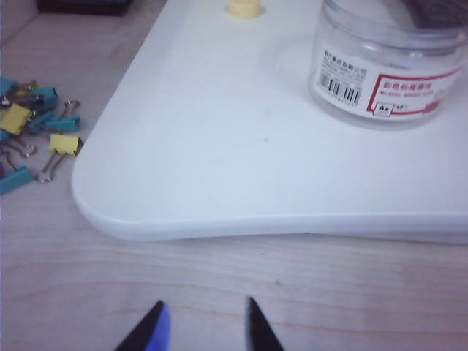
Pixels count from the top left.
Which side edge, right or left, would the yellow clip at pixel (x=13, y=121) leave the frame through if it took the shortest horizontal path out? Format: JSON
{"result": "left"}
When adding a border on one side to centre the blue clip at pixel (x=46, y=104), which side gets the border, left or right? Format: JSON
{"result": "left"}
